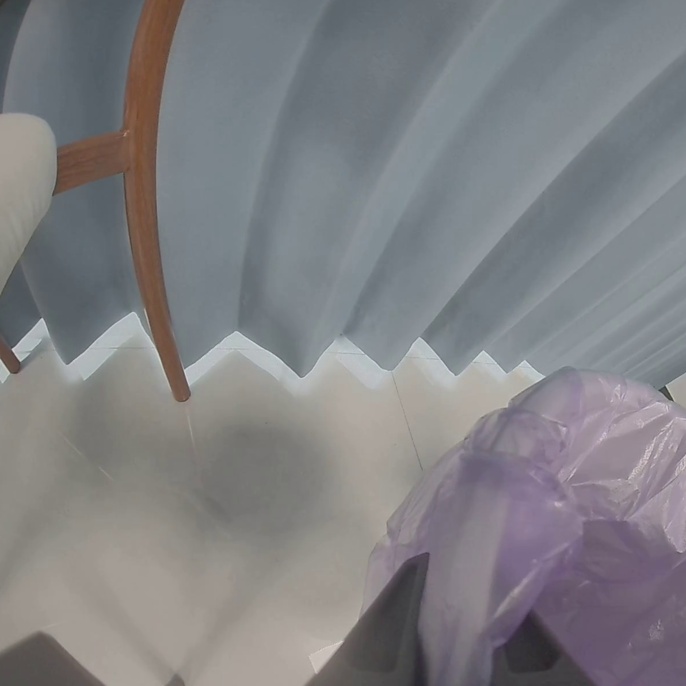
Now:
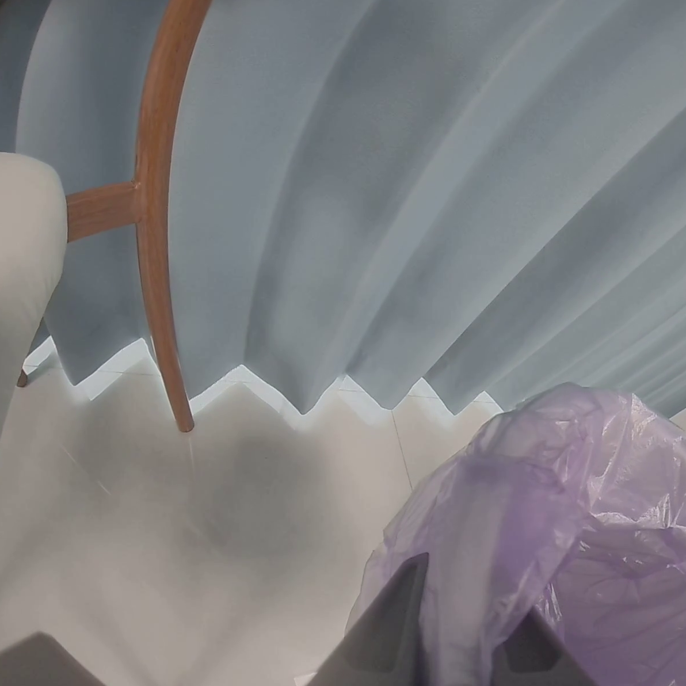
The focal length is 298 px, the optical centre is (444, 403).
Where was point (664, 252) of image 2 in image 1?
[665, 204]
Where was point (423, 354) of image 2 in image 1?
[420, 312]
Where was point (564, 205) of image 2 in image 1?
[564, 148]
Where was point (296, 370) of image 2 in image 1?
[293, 332]
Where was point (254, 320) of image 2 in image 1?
[246, 284]
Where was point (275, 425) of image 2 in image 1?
[274, 392]
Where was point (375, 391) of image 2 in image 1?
[374, 352]
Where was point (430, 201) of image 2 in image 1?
[425, 144]
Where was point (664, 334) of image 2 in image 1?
[666, 292]
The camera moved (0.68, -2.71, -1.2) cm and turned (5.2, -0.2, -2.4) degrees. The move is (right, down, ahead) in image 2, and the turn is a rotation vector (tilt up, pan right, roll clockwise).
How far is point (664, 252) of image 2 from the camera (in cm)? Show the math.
Match in image 1: (665, 204)
Lens distortion: too large to triangulate
Depth ≈ 47.8 cm
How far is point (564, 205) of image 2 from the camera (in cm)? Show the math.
Match in image 1: (564, 148)
Lens distortion: too large to triangulate
Depth ≈ 29.4 cm
